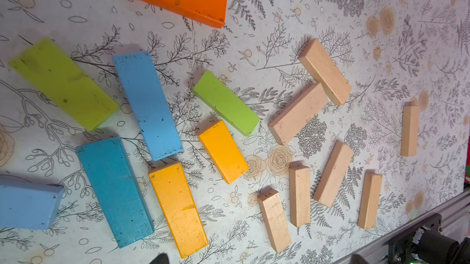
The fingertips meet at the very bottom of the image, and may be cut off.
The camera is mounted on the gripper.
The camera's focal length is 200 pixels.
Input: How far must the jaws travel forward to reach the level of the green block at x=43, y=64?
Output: around 9.3 cm
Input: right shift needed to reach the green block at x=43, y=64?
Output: no
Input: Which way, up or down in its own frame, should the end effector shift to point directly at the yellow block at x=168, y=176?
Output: down
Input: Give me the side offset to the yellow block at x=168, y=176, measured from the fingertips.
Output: left by 8.7 cm
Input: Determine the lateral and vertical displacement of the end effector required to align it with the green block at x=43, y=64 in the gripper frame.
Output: left by 15.6 cm, up by 7.2 cm
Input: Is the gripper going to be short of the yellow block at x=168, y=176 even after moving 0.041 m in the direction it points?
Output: yes
